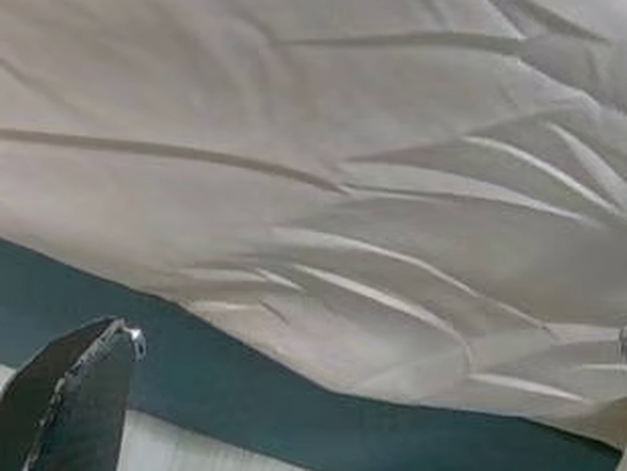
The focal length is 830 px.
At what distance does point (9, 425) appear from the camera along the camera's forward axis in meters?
0.079

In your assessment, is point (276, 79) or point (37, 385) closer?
point (37, 385)

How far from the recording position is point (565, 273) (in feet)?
0.944

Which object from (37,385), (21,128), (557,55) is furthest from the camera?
(21,128)

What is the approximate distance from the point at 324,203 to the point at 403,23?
7.5 centimetres

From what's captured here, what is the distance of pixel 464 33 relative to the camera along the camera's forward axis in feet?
0.764

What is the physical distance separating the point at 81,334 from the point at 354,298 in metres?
0.224

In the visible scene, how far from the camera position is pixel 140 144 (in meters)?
0.283

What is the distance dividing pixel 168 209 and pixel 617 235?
158 millimetres

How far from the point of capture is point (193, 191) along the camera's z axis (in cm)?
29.4

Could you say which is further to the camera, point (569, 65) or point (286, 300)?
point (286, 300)

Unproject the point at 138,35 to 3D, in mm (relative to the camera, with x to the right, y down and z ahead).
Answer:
(-53, -61, 253)

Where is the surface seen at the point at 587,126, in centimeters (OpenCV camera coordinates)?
(8.2, -3.3, 24.6)

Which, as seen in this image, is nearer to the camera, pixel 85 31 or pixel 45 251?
pixel 85 31

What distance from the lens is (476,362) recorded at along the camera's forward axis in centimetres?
33.2

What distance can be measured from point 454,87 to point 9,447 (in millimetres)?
193

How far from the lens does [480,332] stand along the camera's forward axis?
318 mm

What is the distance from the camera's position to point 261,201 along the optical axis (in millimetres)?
291

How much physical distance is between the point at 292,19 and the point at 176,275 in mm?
134

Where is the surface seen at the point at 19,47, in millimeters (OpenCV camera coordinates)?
(-94, -60, 265)

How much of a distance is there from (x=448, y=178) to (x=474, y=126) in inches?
0.88

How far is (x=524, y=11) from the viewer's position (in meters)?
0.226

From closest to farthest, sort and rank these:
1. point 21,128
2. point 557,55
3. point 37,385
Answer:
point 37,385 → point 557,55 → point 21,128
